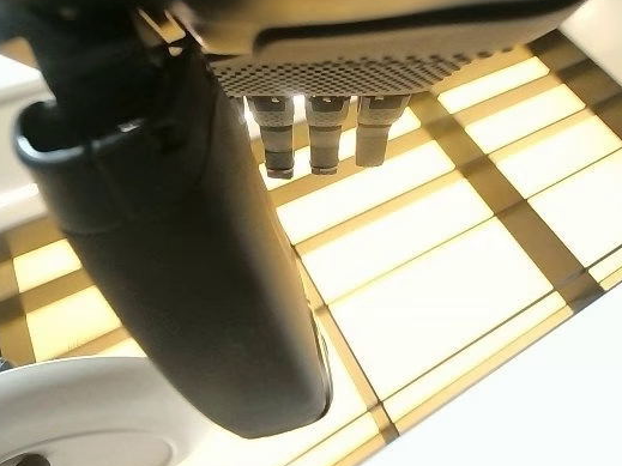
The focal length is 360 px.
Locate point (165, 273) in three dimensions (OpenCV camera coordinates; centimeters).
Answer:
(-2.4, 0.7, 6.0)

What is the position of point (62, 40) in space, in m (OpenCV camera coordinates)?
(-0.031, -0.024, 0.044)

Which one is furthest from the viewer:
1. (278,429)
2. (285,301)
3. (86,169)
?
(278,429)

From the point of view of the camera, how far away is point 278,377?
0.291 feet

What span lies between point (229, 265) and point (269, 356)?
0.030 meters

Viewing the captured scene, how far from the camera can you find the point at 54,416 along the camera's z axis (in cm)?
21.2

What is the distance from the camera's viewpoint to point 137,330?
0.070 m

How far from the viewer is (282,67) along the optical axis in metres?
0.071

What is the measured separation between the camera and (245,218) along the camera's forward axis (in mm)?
62

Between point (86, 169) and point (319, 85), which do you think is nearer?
point (86, 169)

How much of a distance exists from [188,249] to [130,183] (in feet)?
0.044

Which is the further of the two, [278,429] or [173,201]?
[278,429]

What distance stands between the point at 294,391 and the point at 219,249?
0.055m

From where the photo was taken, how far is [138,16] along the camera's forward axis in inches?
1.77

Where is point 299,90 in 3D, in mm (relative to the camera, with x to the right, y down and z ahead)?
(-3, -35, 90)

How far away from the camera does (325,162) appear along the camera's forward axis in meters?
0.182

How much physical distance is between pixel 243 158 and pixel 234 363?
0.149ft

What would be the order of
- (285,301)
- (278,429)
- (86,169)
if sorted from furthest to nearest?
(278,429) → (285,301) → (86,169)

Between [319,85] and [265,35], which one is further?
[319,85]

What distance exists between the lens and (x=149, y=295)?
0.205ft

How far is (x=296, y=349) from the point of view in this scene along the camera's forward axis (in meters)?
0.085

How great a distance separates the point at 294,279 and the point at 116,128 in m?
0.047
